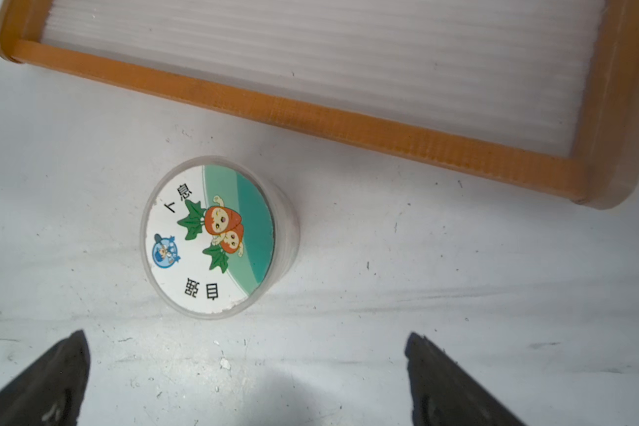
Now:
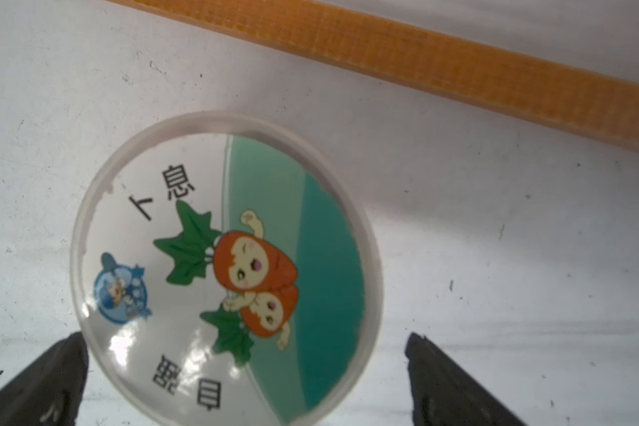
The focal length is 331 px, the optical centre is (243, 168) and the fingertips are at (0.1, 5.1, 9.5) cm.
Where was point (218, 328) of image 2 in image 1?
[211, 255]
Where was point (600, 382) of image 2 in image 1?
[473, 333]
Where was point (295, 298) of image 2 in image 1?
[242, 230]
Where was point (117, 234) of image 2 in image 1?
[160, 223]
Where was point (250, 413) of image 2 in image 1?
[232, 295]
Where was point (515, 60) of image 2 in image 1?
[375, 121]
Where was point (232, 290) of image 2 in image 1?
[215, 234]
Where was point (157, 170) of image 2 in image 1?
[174, 188]
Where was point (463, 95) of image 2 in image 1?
[350, 141]
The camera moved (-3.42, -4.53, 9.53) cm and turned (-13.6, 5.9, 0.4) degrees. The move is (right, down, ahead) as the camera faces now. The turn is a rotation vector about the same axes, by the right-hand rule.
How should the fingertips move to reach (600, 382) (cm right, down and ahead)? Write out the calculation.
Match in image 1: (473, 333)
Lens distortion: small
With the camera's turn undone = (473, 333) rotated by (13.6, -5.9, -0.4) degrees = (411, 236)
Parallax in x = 411 − 600 = -189 px
Pixels from centre = 411 − 243 = 168 px
Depth = (focal length × move right − pixels from centre × move ahead) ÷ parallax = (331 × (-3.42) − 168 × 9.53) ÷ (-189) = (-1132.02 − 1601.04) ÷ (-189) = -2733.06 ÷ (-189) = 14.5 cm
Right of the camera ≈ 15.7 cm
Down from the camera ≈ 8.8 cm
From the fingertips = (right, down, depth) − fingertips = (15.7, 8.8, 14.5) − (0.1, 5.1, 9.5) = (15.6, 3.7, 5.0) cm
Between the fingers? no
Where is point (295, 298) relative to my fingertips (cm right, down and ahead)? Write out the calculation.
Match in image 1: (242, 230)
Lens distortion: small
With the camera's turn undone = (242, 230) rotated by (13.6, -5.9, -0.4) degrees = (208, 151)
Parallax in y = 151 − 298 = -147 px
Pixels from centre = 151 − 168 = -17 px
Depth = (focal length × move down − pixels from centre × move ahead) ÷ parallax = (331 × (-4.53) − (-17) × 9.53) ÷ (-147) = (-1499.43 − (-162.01)) ÷ (-147) = -1337.42 ÷ (-147) = 9.1 cm
Right of the camera ≈ 1.4 cm
Down from the camera ≈ 3.3 cm
From the fingertips = (right, down, depth) − fingertips = (1.4, 3.3, 9.1) − (0.1, 5.1, 9.5) = (1.3, -1.8, -0.4) cm
Between the fingers? maybe
